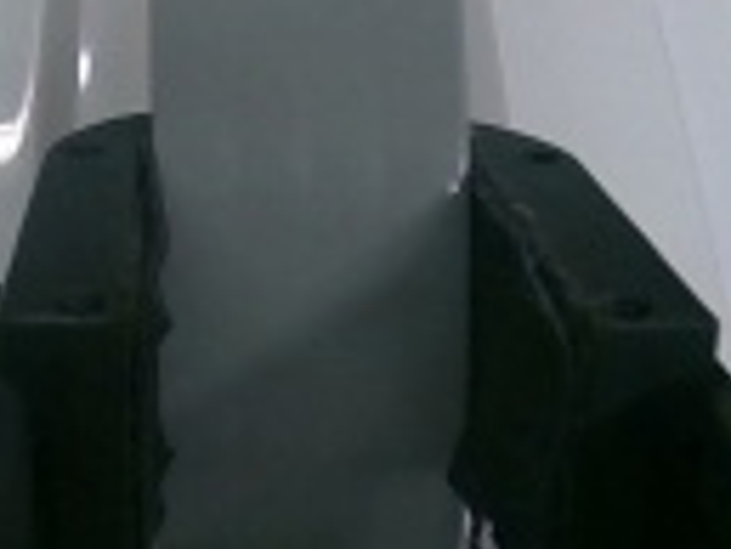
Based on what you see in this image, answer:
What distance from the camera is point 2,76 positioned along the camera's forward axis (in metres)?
0.128

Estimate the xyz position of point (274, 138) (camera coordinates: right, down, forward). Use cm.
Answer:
(-0.7, -1.0, 9.3)

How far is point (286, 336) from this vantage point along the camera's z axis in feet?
0.314

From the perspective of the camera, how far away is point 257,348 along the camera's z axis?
96mm

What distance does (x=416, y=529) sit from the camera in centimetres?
10.1

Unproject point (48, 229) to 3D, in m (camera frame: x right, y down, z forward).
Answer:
(-0.022, -0.003, 0.083)

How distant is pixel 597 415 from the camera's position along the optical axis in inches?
3.06

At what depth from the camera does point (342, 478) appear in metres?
0.099

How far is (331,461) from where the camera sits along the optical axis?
9.8 cm

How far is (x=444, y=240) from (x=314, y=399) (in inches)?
0.62

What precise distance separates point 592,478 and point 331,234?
0.027 meters

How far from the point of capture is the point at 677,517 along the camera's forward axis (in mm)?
80

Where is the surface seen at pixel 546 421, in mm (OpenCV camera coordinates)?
(11, 9, 81)

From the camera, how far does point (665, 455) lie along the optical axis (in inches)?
3.13
